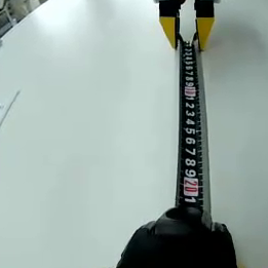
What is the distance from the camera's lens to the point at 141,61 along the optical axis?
0.283 metres

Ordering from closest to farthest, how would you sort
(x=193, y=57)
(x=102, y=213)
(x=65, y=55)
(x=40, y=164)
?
(x=102, y=213)
(x=40, y=164)
(x=193, y=57)
(x=65, y=55)

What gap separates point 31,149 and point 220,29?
12.39 inches

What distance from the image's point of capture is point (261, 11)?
0.331m

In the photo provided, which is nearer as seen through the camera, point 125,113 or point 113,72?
point 125,113

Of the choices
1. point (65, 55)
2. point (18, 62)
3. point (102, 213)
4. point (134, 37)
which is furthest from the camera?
point (18, 62)

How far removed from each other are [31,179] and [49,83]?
170 mm

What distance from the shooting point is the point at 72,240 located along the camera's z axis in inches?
6.13

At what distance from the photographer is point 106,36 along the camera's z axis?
0.378 metres

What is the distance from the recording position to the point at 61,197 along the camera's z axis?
0.184 m

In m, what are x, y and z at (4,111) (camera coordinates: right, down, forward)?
(-0.225, -0.045, 0.327)

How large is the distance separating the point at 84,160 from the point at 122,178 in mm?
46

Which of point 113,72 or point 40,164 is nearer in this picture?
point 40,164

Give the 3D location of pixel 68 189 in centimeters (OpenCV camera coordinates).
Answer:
(-6.1, 4.7, 18.7)

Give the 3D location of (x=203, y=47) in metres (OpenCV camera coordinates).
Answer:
(0.088, -0.120, 0.269)

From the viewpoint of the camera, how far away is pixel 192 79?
220 millimetres

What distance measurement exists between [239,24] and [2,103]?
1.422ft

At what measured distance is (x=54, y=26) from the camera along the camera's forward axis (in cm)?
57.4

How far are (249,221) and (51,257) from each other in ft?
0.517

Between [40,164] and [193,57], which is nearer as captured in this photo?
[40,164]

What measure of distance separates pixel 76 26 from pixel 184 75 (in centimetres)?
39.5

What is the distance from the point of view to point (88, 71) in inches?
12.00

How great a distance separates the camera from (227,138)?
0.171m
